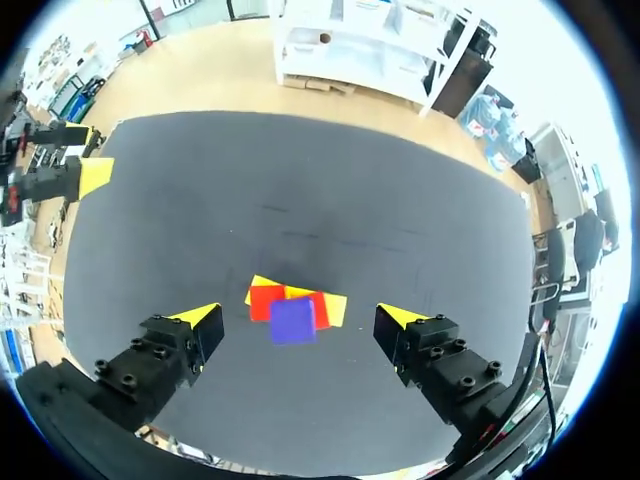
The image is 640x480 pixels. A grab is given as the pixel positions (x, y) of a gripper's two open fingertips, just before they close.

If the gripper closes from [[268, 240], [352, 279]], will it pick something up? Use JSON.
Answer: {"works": false, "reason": "misses"}

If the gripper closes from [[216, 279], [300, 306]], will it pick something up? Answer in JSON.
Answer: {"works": false, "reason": "finger_hits_object"}

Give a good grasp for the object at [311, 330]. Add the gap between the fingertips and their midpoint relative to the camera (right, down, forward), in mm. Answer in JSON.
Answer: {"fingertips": [[288, 273], [291, 346]], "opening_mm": 70, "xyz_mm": [-16, 72, 187]}

